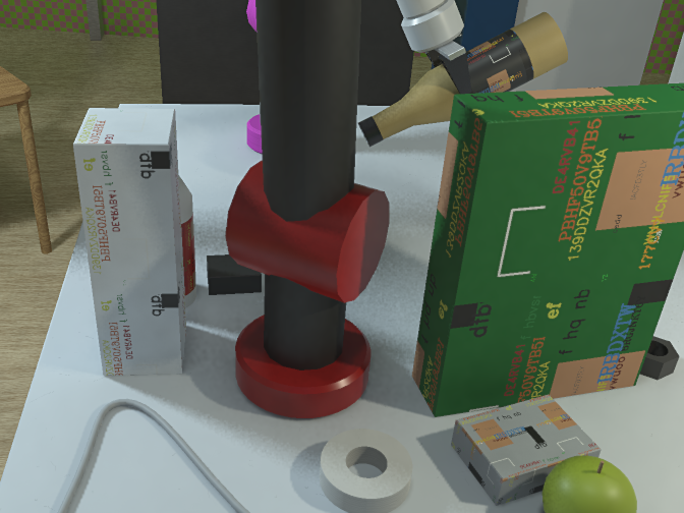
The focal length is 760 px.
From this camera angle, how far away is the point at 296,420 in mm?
642

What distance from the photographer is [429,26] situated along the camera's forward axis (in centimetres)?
78.7

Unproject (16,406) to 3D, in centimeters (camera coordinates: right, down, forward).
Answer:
(-67.0, 30.9, 155.0)

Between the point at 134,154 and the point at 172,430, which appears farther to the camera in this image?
the point at 172,430

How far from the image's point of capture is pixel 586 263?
0.610 m

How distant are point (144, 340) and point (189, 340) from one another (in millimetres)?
72

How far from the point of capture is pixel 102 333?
647 millimetres

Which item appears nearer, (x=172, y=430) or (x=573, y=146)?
(x=573, y=146)

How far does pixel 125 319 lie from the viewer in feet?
2.106

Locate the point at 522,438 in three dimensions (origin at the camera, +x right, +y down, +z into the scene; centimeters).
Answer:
(14.1, 14.2, 60.3)

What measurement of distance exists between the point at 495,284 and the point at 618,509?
179 millimetres

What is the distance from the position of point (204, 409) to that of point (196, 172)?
1.507 ft

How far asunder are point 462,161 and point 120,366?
1.138 feet

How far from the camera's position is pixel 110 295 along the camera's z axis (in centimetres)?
62.8

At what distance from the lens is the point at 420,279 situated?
83.9cm

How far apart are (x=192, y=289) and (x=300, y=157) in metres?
0.282

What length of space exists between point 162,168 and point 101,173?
4.6 centimetres

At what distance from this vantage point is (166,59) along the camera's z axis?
2513 mm

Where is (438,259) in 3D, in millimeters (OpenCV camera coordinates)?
(77, 2, 616)

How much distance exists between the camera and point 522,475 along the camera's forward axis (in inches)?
22.57
